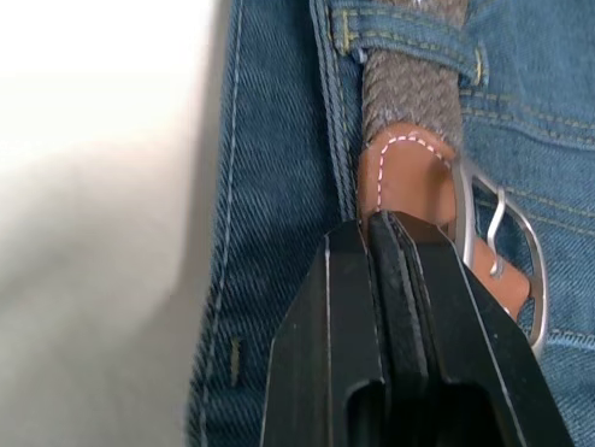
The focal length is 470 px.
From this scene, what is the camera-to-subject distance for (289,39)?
11.6 cm

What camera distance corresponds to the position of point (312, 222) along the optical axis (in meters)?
0.105

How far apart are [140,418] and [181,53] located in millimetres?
81

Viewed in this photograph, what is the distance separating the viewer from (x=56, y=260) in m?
0.098

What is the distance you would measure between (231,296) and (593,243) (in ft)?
0.354

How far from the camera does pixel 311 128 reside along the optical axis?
11.0 cm

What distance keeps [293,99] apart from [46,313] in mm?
69

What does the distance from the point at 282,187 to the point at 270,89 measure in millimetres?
24

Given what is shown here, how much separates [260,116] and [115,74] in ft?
0.115

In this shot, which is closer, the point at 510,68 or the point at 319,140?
the point at 319,140

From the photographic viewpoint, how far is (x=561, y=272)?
12.7 cm

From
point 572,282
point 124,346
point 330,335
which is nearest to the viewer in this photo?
point 330,335

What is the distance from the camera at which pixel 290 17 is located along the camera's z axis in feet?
0.387

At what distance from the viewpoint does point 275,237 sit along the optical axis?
0.334 feet

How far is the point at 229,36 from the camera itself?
0.370ft

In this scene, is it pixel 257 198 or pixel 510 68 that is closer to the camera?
pixel 257 198

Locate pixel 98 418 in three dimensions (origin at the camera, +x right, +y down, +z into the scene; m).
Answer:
(-0.037, 0.037, 0.093)

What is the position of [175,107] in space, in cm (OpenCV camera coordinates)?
(-2.8, -2.7, 11.1)

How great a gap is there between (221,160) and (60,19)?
0.050m

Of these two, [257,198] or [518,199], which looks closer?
[257,198]

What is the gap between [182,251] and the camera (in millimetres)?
104

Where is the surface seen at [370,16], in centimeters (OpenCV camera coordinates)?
(1.7, -4.9, 10.9)

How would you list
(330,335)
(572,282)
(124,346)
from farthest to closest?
(572,282)
(124,346)
(330,335)
